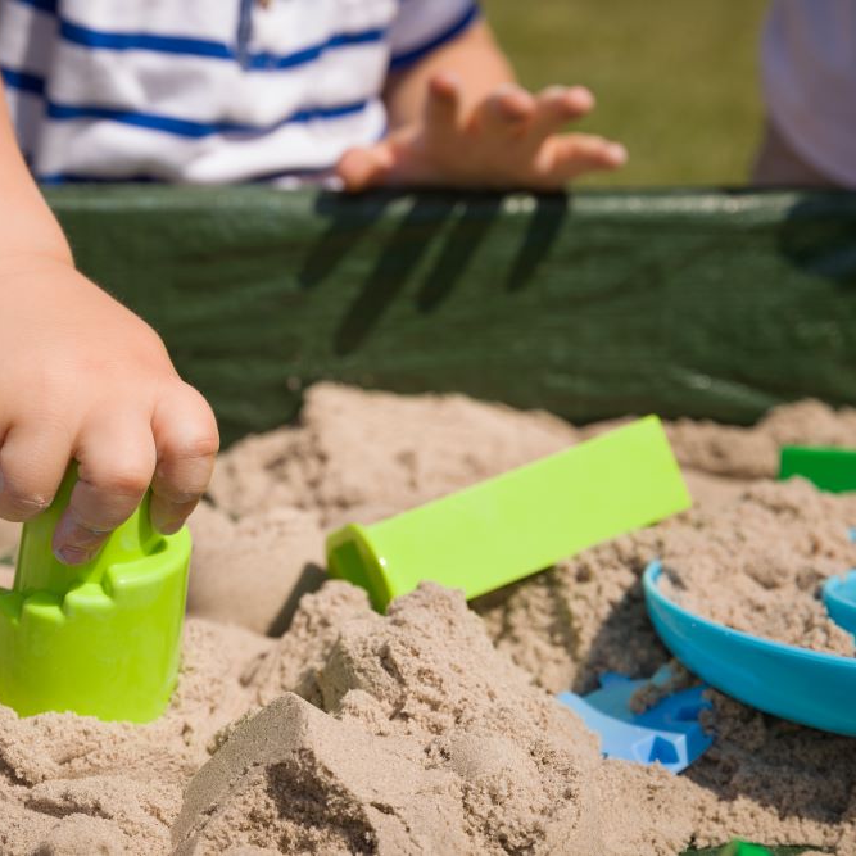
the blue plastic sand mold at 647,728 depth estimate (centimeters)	58
